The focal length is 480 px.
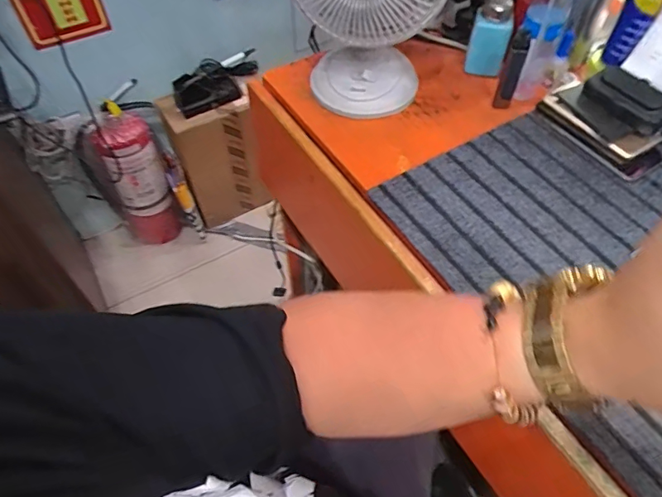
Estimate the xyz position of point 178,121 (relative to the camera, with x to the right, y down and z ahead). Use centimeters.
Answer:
(-41.8, -34.7, 132.5)

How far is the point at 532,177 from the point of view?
1.969ft

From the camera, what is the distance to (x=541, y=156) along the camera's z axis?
2.038 ft

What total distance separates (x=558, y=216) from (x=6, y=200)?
3.072 feet

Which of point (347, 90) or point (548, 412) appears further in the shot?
point (347, 90)

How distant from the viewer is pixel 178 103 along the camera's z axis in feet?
4.45

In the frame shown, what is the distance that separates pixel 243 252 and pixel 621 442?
4.213ft

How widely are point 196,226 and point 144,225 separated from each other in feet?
0.56

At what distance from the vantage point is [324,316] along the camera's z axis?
1.083 ft

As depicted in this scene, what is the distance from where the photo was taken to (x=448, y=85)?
716 mm

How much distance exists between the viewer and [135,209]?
1.46 meters

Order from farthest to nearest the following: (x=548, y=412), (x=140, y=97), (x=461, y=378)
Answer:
(x=140, y=97) → (x=548, y=412) → (x=461, y=378)

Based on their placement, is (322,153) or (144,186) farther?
(144,186)

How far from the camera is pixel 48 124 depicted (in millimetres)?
1309

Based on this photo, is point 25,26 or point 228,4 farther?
point 228,4

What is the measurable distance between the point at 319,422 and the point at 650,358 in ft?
0.78

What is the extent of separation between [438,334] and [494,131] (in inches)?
17.87

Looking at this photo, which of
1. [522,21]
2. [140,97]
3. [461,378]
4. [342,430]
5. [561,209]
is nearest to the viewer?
[461,378]

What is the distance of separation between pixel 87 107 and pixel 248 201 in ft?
1.77

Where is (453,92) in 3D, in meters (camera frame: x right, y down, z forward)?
(0.179, -0.229, 0.710)

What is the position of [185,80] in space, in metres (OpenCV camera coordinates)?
(-0.394, -0.455, 1.316)

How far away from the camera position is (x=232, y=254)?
1579 mm

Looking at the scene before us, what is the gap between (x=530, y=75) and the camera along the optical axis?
675mm
